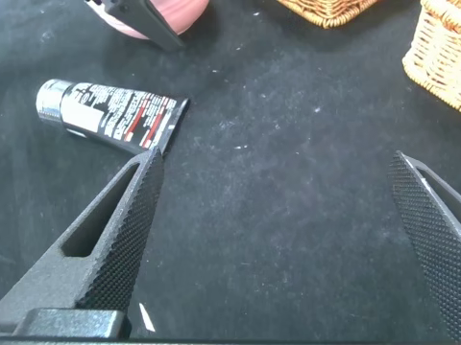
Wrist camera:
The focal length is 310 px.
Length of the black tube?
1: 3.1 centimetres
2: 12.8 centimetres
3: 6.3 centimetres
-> 2
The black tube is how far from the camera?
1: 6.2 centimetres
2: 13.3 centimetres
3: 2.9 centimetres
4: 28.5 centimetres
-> 4
